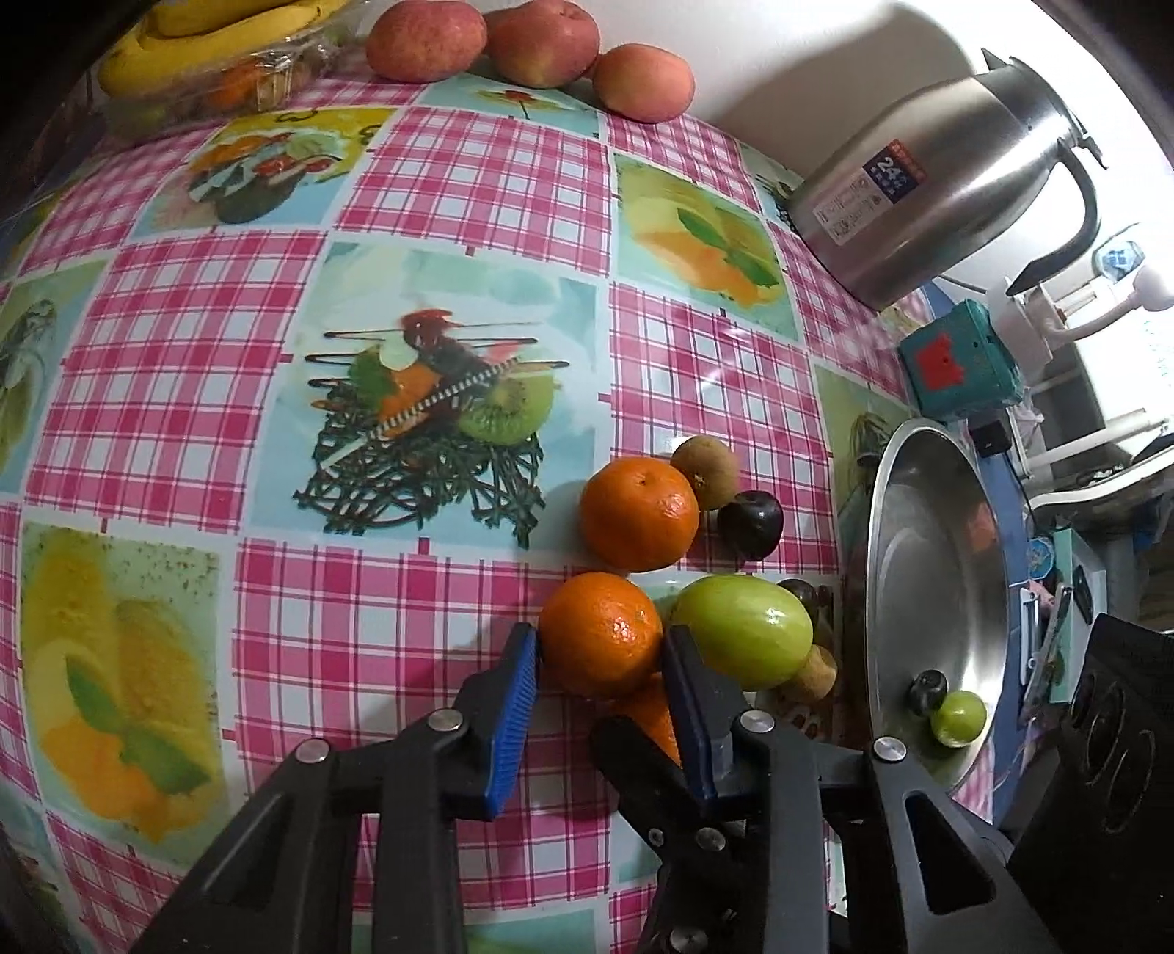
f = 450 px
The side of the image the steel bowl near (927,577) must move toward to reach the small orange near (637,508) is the left.
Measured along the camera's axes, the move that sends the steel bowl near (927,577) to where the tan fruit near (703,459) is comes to 7.2 inches left, 2.4 inches up and 3.4 inches back.
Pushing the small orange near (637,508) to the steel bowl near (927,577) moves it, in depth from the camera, farther
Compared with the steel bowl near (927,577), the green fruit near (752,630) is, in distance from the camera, closer.
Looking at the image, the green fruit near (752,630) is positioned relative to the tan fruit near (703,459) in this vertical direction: down.
